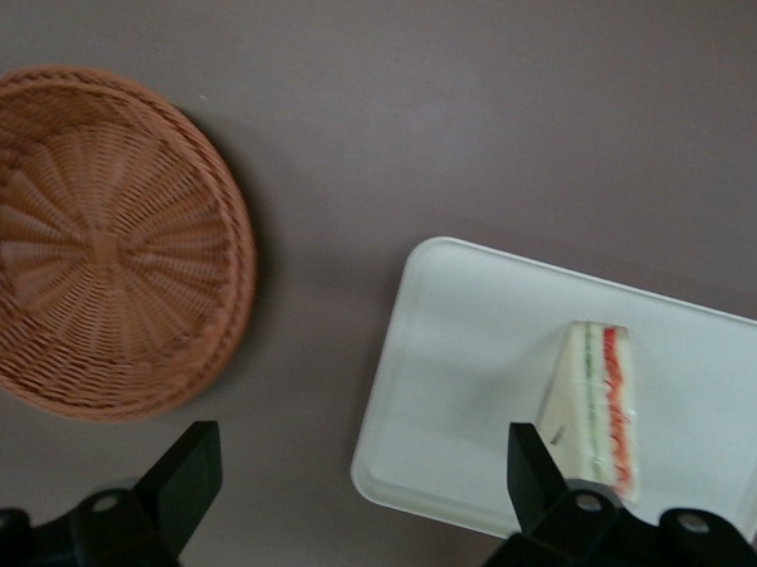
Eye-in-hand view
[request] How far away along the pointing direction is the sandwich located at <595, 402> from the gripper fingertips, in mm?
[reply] Approx. 209 mm.
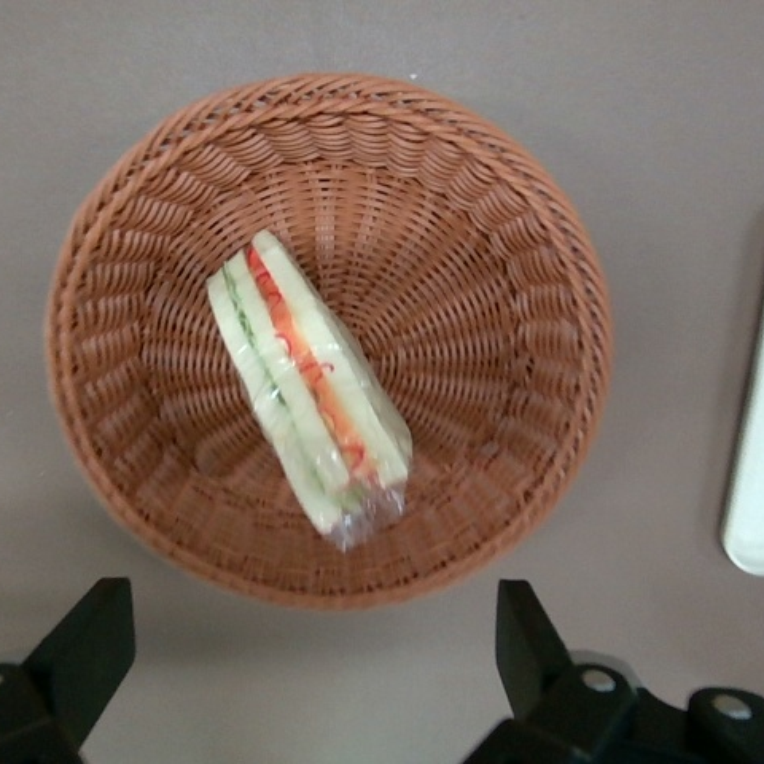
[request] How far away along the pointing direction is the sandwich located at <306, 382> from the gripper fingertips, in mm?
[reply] Approx. 127 mm.
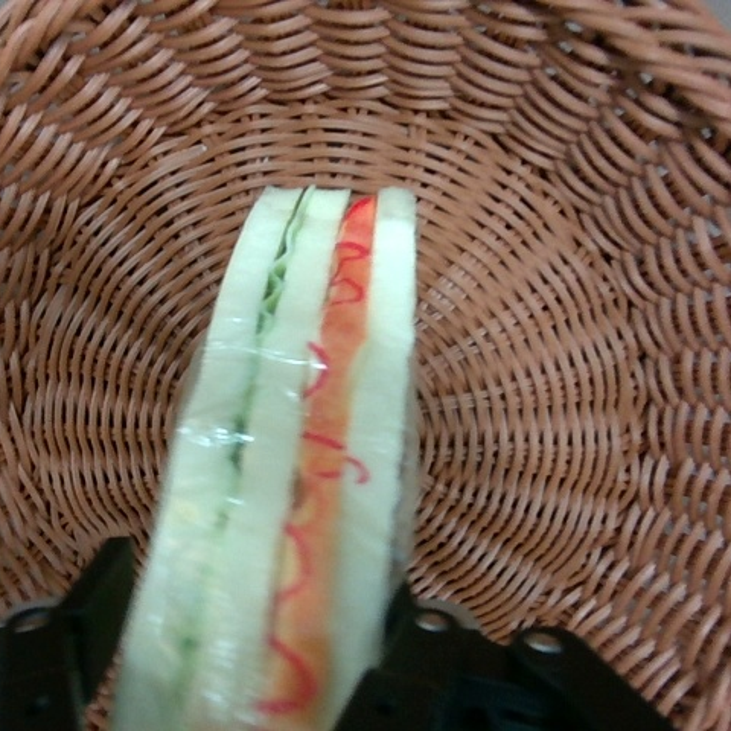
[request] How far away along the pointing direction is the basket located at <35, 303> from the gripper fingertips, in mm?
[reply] Approx. 58 mm.
